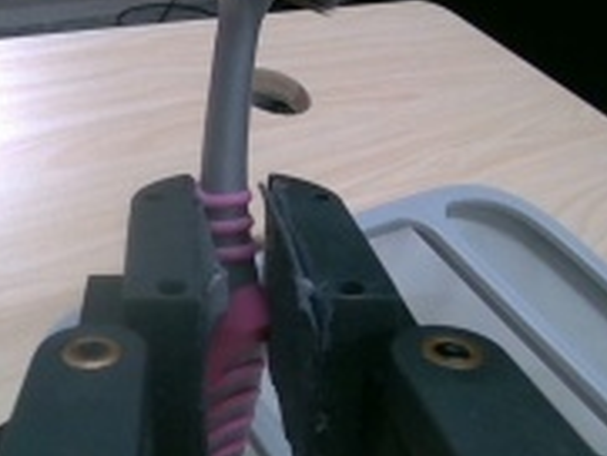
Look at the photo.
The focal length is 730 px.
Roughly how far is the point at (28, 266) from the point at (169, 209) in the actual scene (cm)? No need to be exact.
Around 21 cm, point to point.
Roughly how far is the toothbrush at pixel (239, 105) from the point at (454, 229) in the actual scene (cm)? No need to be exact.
Around 11 cm, point to point.
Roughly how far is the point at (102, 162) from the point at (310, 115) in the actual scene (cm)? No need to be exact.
Around 14 cm, point to point.
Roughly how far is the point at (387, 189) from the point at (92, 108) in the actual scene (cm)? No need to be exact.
Around 16 cm, point to point.
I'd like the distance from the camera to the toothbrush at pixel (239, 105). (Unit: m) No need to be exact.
I'd estimate 0.09 m.
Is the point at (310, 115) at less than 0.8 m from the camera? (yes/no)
yes
